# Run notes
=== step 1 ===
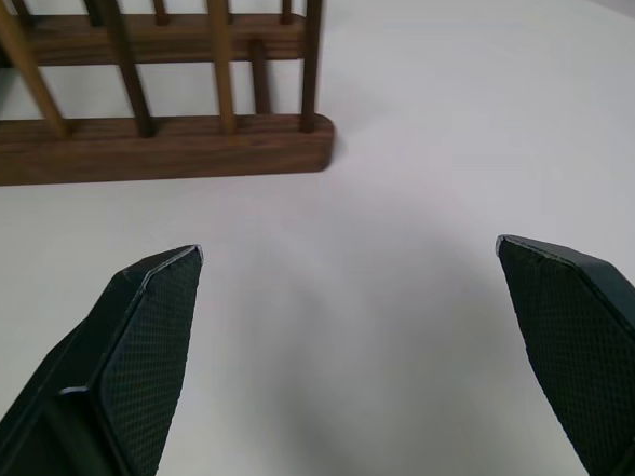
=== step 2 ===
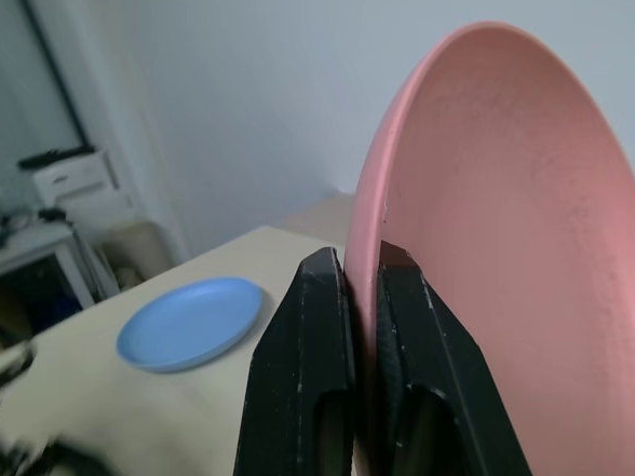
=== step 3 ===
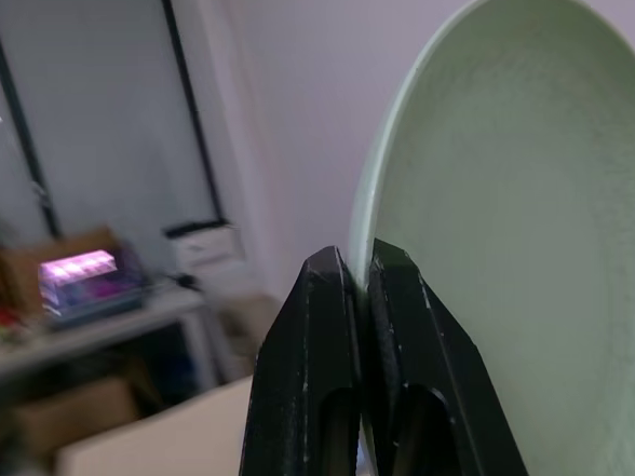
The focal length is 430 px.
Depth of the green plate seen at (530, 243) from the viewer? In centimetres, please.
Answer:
14.8
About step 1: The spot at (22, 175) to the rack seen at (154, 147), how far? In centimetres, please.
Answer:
6.5
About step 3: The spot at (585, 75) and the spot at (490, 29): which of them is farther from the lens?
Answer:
spot at (585, 75)
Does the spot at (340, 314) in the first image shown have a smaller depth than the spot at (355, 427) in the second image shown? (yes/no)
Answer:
No
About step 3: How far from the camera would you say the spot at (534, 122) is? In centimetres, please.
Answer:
14.7
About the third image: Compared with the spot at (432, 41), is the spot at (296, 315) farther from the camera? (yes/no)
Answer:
No
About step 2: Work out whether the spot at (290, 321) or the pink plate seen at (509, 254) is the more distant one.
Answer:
pink plate seen at (509, 254)
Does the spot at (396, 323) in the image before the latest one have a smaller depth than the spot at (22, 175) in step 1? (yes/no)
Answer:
Yes
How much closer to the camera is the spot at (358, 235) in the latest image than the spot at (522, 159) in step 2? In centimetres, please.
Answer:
8.5
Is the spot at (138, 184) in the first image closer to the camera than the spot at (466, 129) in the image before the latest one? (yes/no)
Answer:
No
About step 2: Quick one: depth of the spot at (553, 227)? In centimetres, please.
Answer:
18.2
